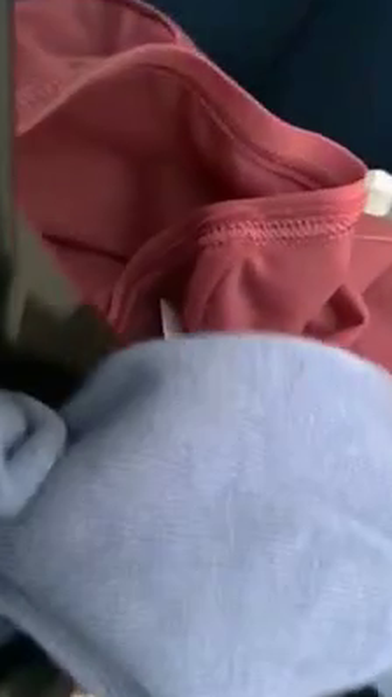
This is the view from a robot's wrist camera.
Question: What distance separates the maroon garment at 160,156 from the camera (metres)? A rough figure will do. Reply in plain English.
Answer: Relative to the camera, the maroon garment at 160,156 sits at a depth of 0.15 meters.

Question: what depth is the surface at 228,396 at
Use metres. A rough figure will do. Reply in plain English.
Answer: The surface at 228,396 sits 0.08 meters from the camera.

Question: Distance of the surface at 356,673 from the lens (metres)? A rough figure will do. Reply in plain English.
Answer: The surface at 356,673 sits 0.07 meters from the camera.

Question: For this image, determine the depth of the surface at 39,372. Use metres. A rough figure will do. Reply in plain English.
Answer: The distance from the camera to the surface at 39,372 comes out to 0.07 meters.

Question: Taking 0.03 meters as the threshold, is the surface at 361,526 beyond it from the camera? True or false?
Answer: true

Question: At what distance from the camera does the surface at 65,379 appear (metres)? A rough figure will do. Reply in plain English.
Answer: In camera coordinates, the surface at 65,379 has a depth of 0.07 meters.

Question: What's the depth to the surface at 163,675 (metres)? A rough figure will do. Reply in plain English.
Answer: Along the camera's viewing axis, the surface at 163,675 is 0.06 meters out.

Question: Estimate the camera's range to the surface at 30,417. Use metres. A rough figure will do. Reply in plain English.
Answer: Seen from the camera, the surface at 30,417 lies at a depth of 0.08 meters.

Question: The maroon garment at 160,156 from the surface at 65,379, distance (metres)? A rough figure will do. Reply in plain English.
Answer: The vector from the maroon garment at 160,156 to the surface at 65,379 has a length of 0.09 meters.

